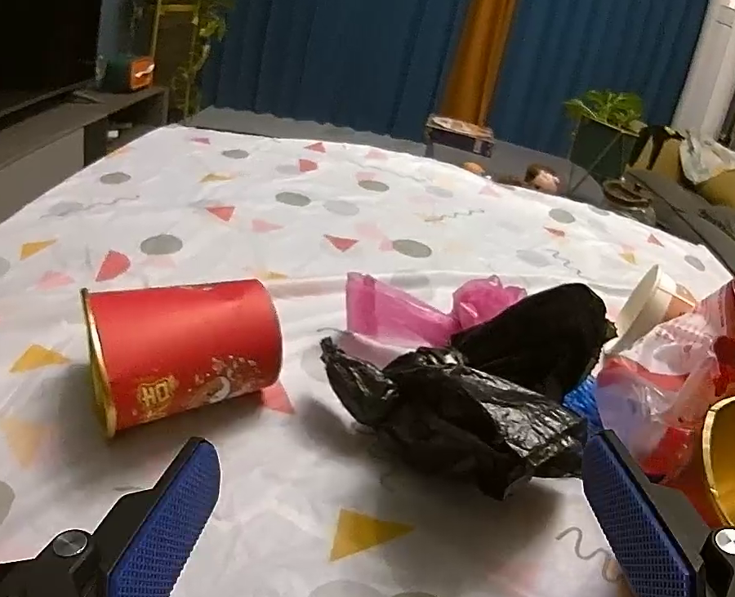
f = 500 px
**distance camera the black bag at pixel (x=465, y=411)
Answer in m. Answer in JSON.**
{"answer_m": 0.17}

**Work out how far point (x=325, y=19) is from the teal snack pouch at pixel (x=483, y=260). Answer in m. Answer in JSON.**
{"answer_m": null}

